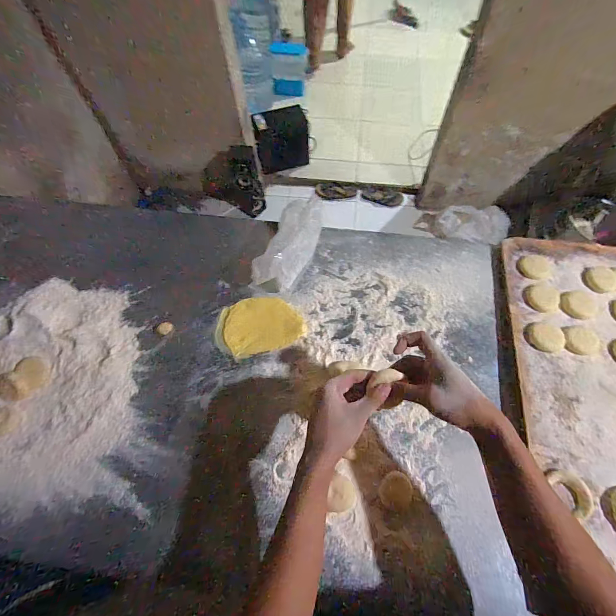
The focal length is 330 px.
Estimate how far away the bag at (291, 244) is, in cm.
63.0
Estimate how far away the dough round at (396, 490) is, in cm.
48.9
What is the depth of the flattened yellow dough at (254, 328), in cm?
59.9
